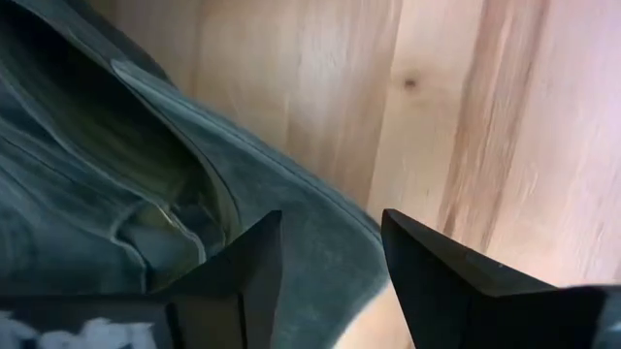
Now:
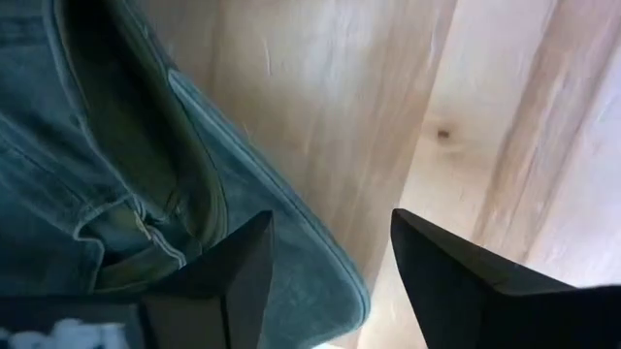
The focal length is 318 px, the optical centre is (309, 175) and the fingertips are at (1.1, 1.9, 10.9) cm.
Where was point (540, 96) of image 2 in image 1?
[492, 43]
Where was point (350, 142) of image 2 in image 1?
[325, 102]
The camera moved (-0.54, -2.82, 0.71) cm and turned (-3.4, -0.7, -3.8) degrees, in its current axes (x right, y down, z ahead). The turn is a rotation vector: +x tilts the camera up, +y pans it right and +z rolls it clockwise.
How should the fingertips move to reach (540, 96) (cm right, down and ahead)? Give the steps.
Same point in image 1: (492, 43)
Lens distortion: small
Without the rotation = (492, 43) rotated by (3.4, 0.7, 3.8) degrees = (511, 32)
Parallax in y = 32 - 96 = -64 px
Pixels from centre = 32 - 175 = -143 px
Depth = (focal length · move down - pixels from centre · move ahead) / parallax = (318 · (-2.82) - (-143) · 0.71) / (-64) = (-896.76 - (-101.53)) / (-64) = -795.23 / (-64) = 12.4 cm
Right of the camera ≈ 9.2 cm
Down from the camera ≈ -3.1 cm
Offset = (right, down, depth) - fingertips = (9.2, -3.1, 12.4) - (1.1, 1.9, 10.9) = (8.1, -5.0, 1.5) cm
Between the fingers? no
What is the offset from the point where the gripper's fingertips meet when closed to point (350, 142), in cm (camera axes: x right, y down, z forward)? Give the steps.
Same point in image 1: (325, 102)
Lens distortion: small
Without the rotation = (325, 102) rotated by (3.4, 0.7, 3.8) degrees = (335, 83)
Parallax in y = 83 - 142 = -59 px
Pixels from centre = 83 - 175 = -92 px
Depth = (focal length · move down - pixels from centre · move ahead) / parallax = (318 · (-2.82) - (-92) · 0.71) / (-59) = (-896.76 - (-65.32)) / (-59) = -831.44 / (-59) = 14.1 cm
Right of the camera = (x - centre x) · depth / focal length = (350 - 309) · 14.1 / 318 = 1.8 cm
Down from the camera = (y - centre y) · depth / focal length = (142 - 175) · 14.1 / 318 = -1.5 cm
Offset = (right, down, depth) - fingertips = (1.8, -1.5, 14.1) - (1.1, 1.9, 10.9) = (0.7, -3.4, 3.2) cm
Between the fingers? no
